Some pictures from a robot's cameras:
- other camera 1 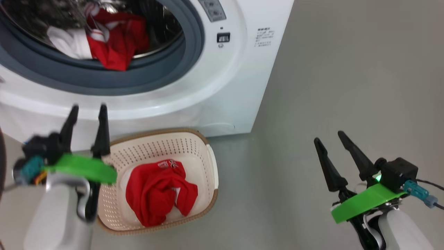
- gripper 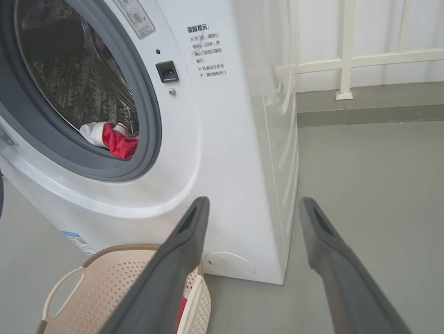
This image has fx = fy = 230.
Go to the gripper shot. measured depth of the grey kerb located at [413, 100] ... 796mm.
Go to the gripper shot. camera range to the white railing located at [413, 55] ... 772mm.
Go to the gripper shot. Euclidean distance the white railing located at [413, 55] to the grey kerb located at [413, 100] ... 168mm.
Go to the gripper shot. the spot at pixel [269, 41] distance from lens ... 291mm.
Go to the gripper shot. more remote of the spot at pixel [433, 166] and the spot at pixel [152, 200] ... The spot at pixel [433, 166].
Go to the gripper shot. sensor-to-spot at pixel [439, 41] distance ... 741mm.
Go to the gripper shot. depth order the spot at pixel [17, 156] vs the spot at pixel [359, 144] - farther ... The spot at pixel [359, 144].
